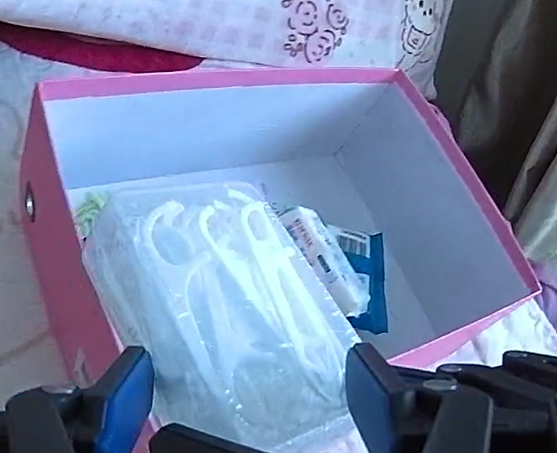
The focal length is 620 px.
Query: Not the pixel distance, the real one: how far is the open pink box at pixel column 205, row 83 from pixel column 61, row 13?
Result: around 13.3 cm
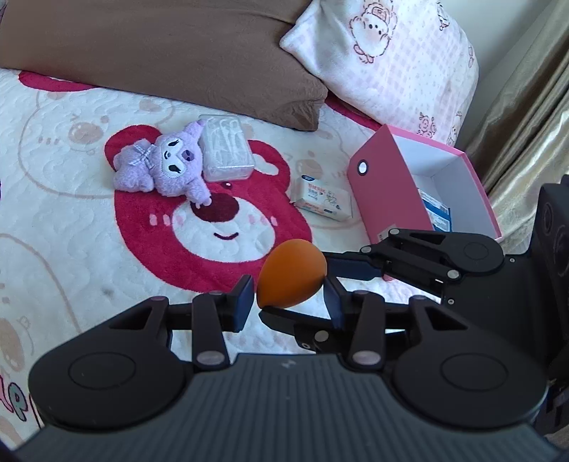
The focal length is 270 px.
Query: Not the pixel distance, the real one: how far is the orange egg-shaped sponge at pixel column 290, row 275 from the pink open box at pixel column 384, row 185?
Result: around 25.7 cm
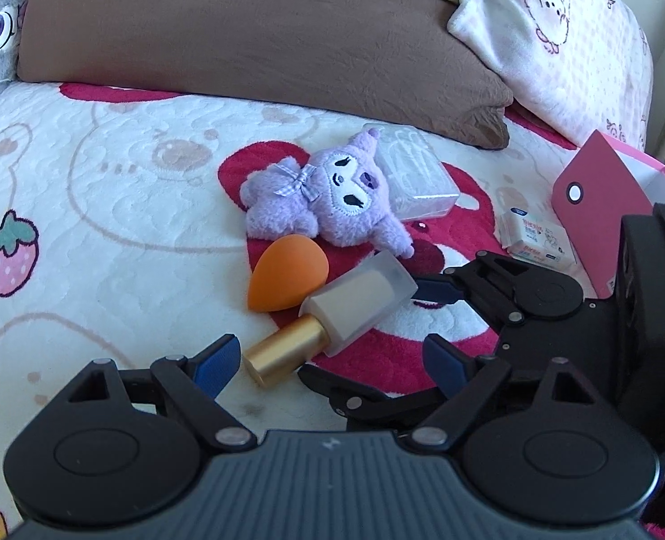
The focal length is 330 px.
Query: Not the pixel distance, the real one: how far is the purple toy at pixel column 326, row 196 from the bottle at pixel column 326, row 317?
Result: around 7.9 cm
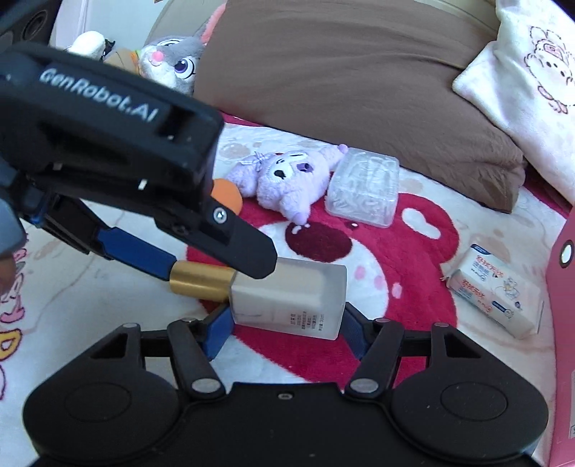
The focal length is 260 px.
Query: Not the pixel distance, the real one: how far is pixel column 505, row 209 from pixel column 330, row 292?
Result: around 25.6 cm
